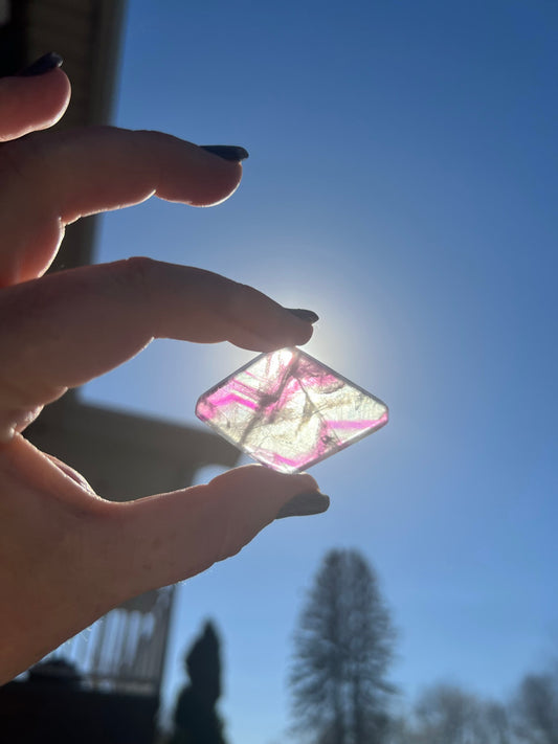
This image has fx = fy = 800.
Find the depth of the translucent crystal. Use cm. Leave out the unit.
21.1
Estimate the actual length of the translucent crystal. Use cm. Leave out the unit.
5.0
